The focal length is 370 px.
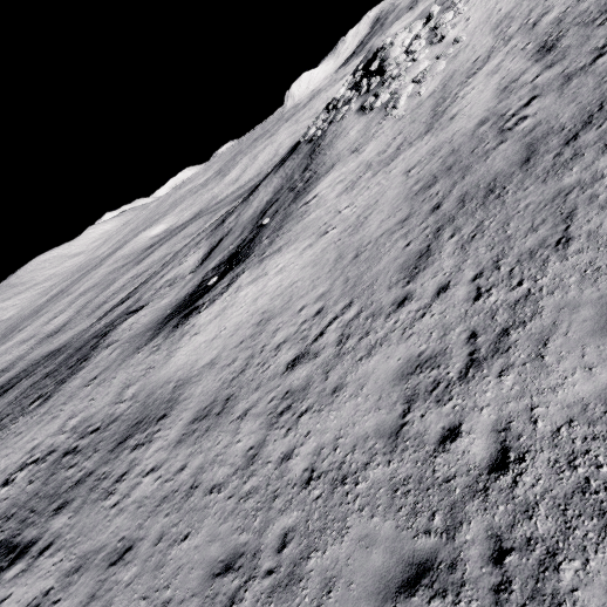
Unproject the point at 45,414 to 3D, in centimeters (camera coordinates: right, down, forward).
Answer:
(-1549, 664, 2362)

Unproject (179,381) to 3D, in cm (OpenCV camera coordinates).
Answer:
(-509, 322, 1595)

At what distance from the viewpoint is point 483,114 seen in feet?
48.1

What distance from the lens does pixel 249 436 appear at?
10714 millimetres

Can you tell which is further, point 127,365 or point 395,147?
point 127,365

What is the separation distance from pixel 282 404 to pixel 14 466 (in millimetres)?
17021

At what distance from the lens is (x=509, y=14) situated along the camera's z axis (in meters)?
18.3

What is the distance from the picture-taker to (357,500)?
7.25 metres

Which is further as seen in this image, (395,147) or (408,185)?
(395,147)

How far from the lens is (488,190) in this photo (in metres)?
11.3

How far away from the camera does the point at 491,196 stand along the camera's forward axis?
11.0m

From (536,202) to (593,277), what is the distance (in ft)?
10.6

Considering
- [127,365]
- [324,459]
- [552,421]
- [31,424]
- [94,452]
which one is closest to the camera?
[552,421]

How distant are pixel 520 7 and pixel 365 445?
2251 cm

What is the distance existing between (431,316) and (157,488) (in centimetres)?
943

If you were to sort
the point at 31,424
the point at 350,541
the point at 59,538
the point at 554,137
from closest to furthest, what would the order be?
the point at 350,541, the point at 554,137, the point at 59,538, the point at 31,424

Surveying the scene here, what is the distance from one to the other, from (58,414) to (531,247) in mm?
24629

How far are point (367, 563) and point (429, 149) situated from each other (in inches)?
601

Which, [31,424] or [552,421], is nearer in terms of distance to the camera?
[552,421]

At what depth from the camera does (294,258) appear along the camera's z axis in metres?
17.4

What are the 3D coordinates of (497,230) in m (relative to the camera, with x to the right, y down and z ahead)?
(5.29, -2.00, 9.89)

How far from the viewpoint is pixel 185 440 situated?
12.5 m

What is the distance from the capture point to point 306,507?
7.86 m
